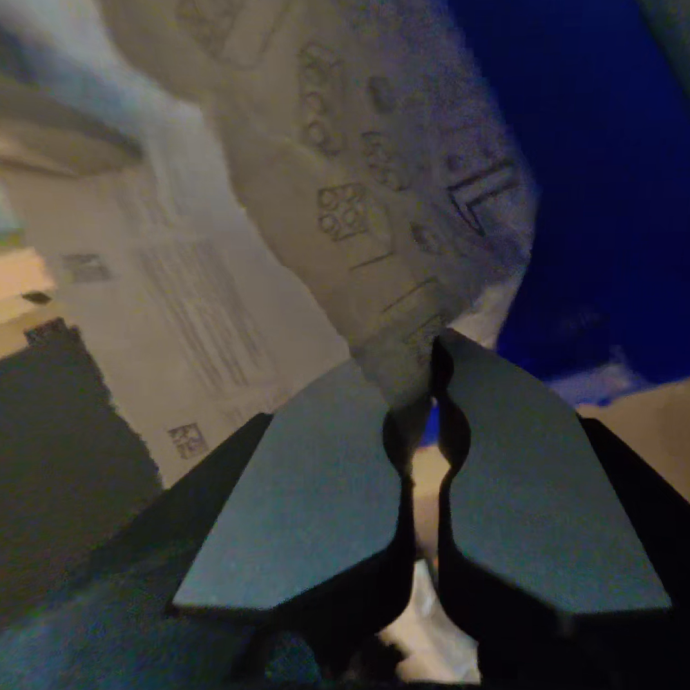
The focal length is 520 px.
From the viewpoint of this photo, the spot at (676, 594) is 5.8cm away.
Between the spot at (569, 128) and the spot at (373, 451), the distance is 11.1cm.
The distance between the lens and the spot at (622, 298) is 13.6cm.
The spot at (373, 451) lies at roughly 8.7cm from the camera.
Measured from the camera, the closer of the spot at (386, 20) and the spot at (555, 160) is the spot at (386, 20).
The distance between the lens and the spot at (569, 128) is 14.0cm.
